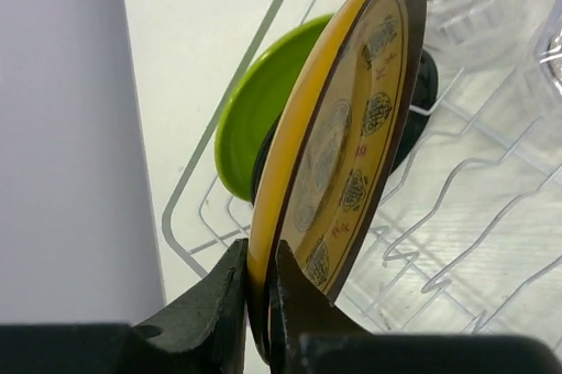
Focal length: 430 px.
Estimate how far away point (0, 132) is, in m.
0.39
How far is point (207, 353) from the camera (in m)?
0.07
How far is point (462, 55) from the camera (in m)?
0.31
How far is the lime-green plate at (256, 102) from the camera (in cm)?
26.3
